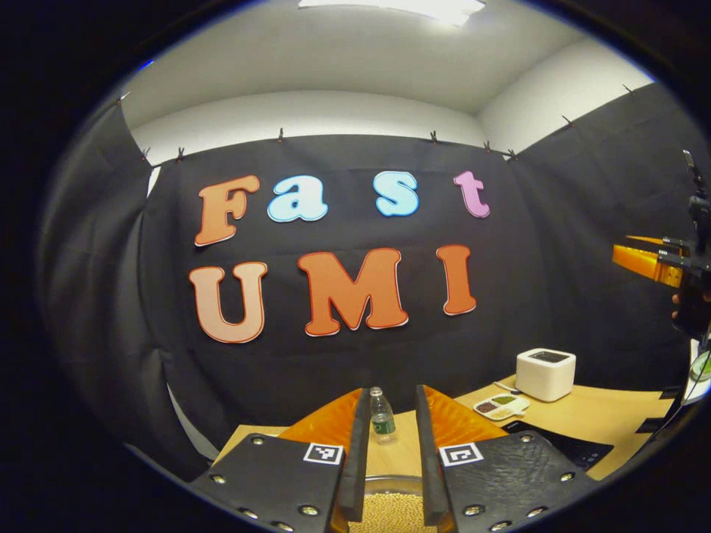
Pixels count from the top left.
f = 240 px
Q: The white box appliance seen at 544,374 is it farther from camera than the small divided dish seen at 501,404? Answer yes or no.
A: no
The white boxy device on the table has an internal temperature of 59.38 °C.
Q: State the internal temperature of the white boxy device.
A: 59.38 °C
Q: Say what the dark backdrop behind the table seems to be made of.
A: It seems to be made of black fabric.
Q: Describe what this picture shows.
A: A fisheye view from a gripper shows a wooden table with a bottle, a white boxy device and a divided dish, in front of black curtains bearing colourful letters that spell "Fast UMI".
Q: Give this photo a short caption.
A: Gripper facing a tabletop and lettered backdrop
